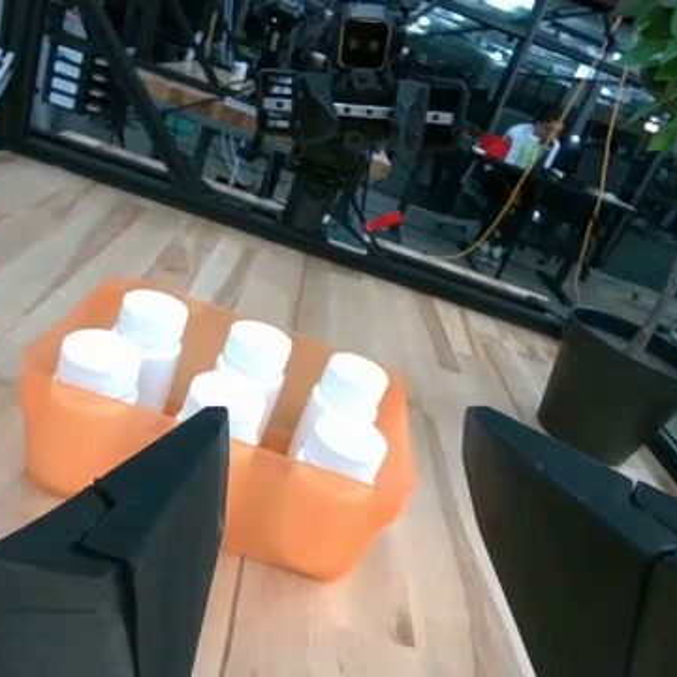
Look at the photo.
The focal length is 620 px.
Q: For alignment with the orange basket seen at (309, 516), how much vertical motion in the tool frame does the gripper need?
A: It's 0.113 m down.
Q: Looking at the gripper, is the bottle seen at (100, 363) off to its left or its right?
A: Easy: left.
Q: how far do I still have to push forward to be even with the orange basket seen at (309, 516)
A: 0.130 m more.
Q: How much do the fingers need to go left or right to get in line with the orange basket seen at (309, 516)?
A: 0.008 m left to line up with the orange basket seen at (309, 516).
